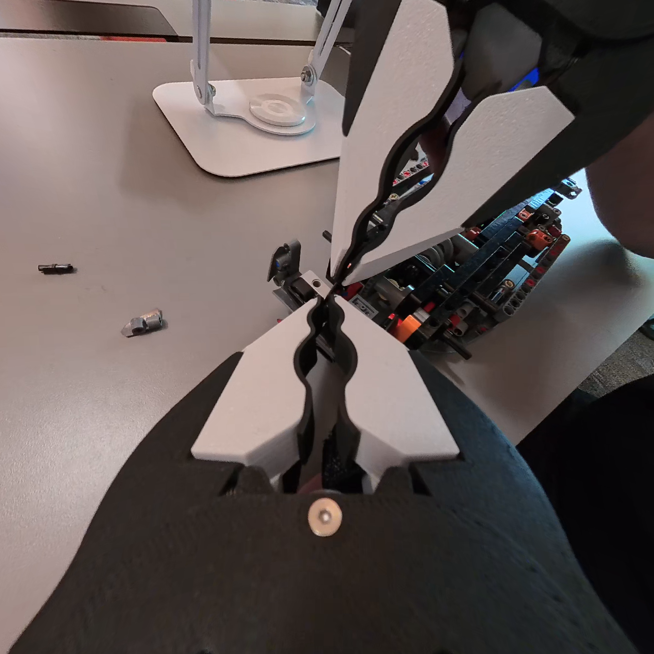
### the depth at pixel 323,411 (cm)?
about 16.7 cm

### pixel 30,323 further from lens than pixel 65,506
yes

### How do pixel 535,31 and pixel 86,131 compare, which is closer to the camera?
pixel 535,31

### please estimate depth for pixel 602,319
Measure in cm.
about 25.4 cm

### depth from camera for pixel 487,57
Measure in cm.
about 9.5 cm

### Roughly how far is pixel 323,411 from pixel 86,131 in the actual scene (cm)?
about 32.0 cm

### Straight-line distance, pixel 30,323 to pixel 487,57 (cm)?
about 25.4 cm

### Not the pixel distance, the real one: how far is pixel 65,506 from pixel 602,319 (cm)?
about 40.6 cm

